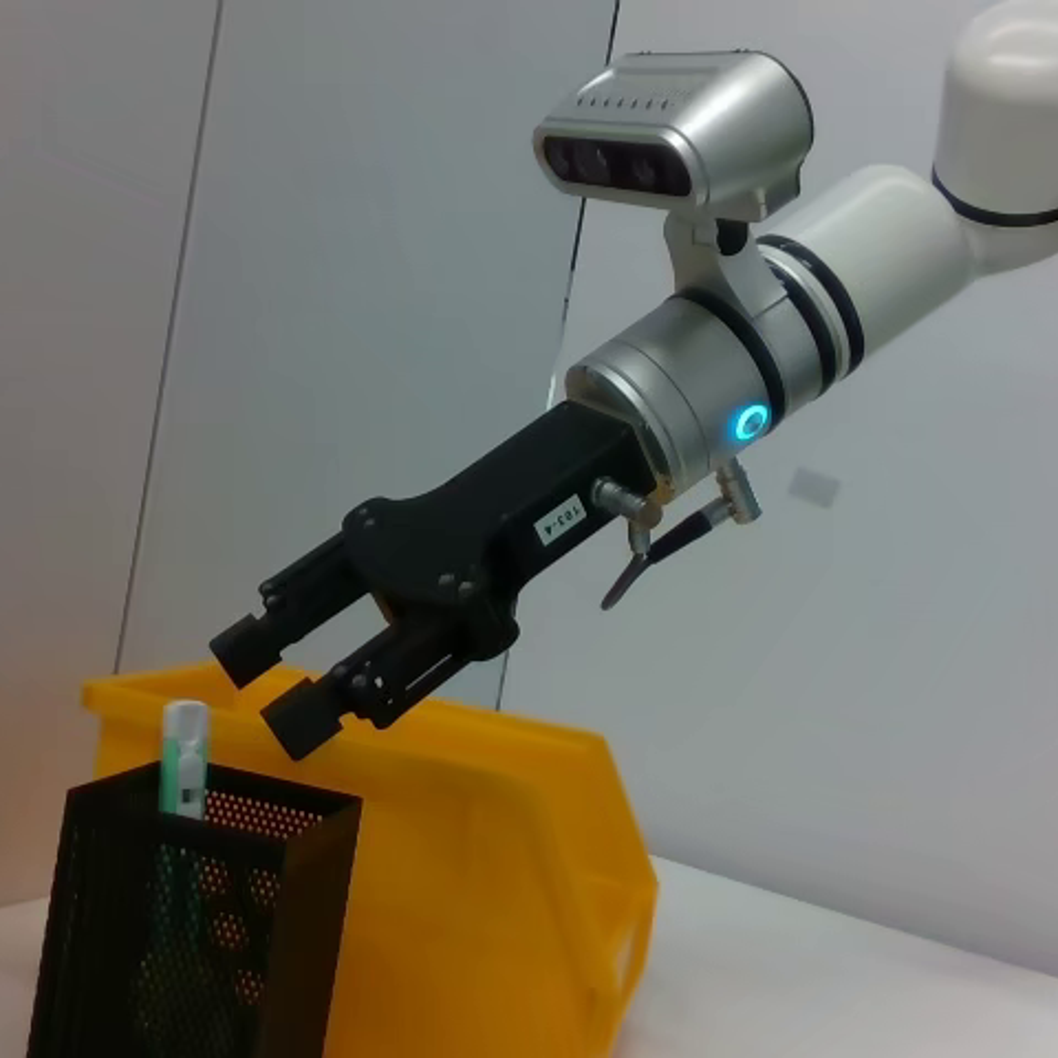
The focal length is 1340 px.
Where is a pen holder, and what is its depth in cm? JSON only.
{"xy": [192, 931], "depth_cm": 39.3}
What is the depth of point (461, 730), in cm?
61.0
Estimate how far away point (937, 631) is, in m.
0.862
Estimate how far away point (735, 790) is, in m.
0.916
